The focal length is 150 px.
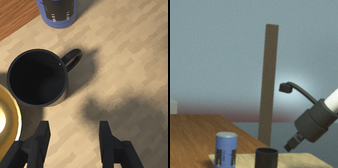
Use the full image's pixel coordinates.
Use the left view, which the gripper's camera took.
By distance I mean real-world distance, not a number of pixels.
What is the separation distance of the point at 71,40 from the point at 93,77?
79mm

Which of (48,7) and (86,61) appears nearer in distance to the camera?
(48,7)

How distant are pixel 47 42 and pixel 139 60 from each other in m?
0.174

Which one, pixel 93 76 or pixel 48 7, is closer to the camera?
pixel 48 7

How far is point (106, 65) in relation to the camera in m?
0.276

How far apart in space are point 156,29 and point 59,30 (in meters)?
0.189

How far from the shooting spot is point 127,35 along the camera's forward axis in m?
0.288

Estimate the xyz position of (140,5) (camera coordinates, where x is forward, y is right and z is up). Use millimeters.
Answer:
(300, 112, 157)

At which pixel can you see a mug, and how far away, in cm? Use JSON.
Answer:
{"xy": [41, 77], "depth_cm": 25.9}

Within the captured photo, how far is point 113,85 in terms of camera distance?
0.272 metres

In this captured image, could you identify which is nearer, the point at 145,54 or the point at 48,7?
the point at 48,7

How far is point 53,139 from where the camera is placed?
25.0 centimetres

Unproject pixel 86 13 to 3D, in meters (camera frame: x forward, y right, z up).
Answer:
(0.287, 0.004, 0.134)

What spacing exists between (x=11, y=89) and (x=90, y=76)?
0.141m

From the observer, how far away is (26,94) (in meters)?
0.213

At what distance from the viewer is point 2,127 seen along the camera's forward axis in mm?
242

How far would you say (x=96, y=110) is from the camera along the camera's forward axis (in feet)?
0.864

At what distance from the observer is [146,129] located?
267mm
